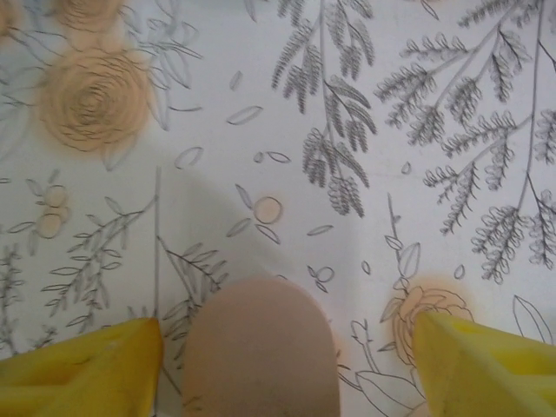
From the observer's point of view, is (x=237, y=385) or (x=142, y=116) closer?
(x=237, y=385)

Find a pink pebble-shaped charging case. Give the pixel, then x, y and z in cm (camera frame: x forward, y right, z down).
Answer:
(259, 348), at (7.9, -0.5, 3.3)

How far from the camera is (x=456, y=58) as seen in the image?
0.390ft

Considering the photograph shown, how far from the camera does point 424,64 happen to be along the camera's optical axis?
0.391 ft

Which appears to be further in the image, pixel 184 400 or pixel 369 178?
pixel 369 178

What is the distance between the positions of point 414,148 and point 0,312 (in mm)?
153

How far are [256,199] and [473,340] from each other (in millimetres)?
73

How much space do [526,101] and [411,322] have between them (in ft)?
0.280

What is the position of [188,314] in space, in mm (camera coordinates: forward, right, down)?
(112, -31, 35)

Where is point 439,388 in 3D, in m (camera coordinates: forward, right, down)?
(0.084, 0.040, 0.045)

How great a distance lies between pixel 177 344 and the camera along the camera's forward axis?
111mm

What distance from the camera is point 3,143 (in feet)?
0.408

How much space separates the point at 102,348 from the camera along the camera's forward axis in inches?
2.92

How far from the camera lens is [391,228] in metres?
0.112

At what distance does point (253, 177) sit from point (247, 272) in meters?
0.032

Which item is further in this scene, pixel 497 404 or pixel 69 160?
pixel 69 160

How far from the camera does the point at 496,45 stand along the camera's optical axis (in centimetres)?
11.9

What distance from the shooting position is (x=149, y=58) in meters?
0.126
